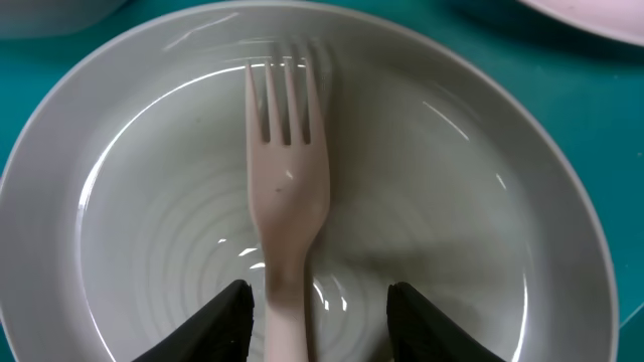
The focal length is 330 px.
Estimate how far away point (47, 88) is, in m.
0.116
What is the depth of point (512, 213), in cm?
9.5
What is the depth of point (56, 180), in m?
0.109
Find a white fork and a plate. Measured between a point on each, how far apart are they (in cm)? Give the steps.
White fork: pixel (287, 166), depth: about 9.9 cm
Plate: pixel (464, 217), depth: about 9.9 cm
Offset in the image plane: about 5.6 cm
Depth offset = 9.9 - 9.9 = 0.0 cm
Total distance = sqrt(offset in the image plane^2 + depth offset^2) = sqrt(5.6^2 + 0.0^2) = 5.6 cm
